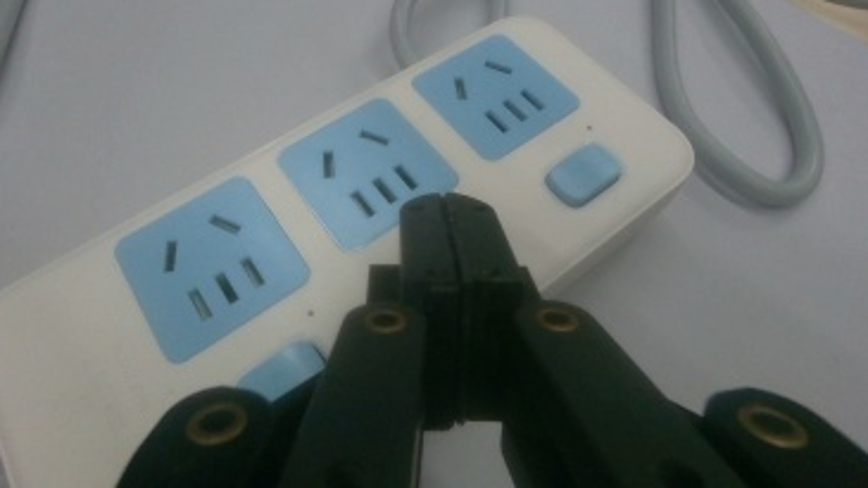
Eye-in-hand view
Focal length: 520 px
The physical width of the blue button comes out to 12 millimeters.
